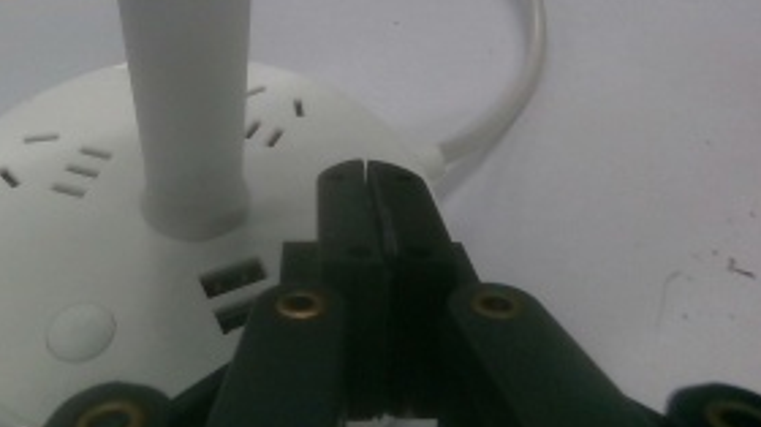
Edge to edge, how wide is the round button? Close to 12 millimeters.
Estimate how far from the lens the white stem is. 92 millimeters or so.
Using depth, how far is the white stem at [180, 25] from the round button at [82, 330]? That's roughly 58 millimeters.
